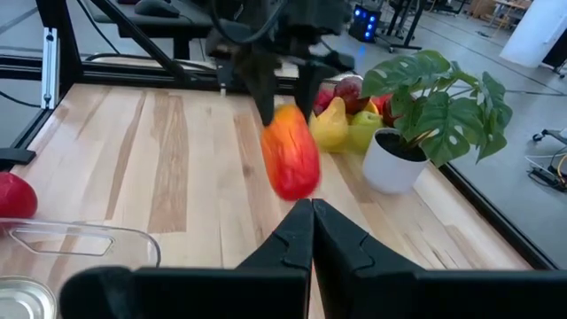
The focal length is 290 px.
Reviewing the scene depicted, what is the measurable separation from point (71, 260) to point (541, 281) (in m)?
0.396

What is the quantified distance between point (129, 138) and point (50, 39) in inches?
9.91

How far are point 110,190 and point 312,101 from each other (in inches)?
11.88

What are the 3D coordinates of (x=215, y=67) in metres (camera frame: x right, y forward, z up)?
(-0.181, 0.767, 0.246)

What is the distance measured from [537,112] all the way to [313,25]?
4.594 metres

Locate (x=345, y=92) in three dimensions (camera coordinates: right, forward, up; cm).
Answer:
(12.1, 56.7, 13.3)

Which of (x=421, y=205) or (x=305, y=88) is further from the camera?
(x=421, y=205)

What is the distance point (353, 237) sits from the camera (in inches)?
2.84

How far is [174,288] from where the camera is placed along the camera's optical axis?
35mm

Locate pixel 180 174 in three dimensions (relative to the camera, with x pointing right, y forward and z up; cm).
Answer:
(-16.1, 44.9, -2.1)

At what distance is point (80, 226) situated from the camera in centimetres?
33.8

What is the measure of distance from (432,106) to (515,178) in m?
2.588

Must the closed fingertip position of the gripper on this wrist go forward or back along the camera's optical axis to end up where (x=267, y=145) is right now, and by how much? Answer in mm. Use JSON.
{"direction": "forward", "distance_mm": 213}

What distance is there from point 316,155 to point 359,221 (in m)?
0.177

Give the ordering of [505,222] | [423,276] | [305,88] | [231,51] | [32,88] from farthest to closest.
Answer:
1. [32,88]
2. [505,222]
3. [305,88]
4. [231,51]
5. [423,276]

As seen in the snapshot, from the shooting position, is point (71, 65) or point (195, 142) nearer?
point (195, 142)

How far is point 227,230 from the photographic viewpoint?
38.2 cm

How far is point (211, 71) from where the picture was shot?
2.357 ft

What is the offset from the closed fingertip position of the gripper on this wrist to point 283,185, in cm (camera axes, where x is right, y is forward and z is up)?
(-1.0, 19.3, -0.8)

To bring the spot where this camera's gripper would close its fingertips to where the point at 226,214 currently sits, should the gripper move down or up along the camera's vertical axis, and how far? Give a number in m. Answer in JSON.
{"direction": "down", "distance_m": 0.057}

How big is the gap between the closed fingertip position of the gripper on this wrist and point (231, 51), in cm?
25.9

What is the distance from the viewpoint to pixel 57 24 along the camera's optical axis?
53.0 centimetres

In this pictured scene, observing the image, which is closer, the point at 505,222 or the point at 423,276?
the point at 423,276

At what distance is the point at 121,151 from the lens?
464 mm

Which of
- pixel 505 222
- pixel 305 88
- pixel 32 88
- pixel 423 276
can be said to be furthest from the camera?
pixel 32 88

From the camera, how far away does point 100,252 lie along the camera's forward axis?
325 millimetres

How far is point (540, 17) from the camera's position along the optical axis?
4.610 meters
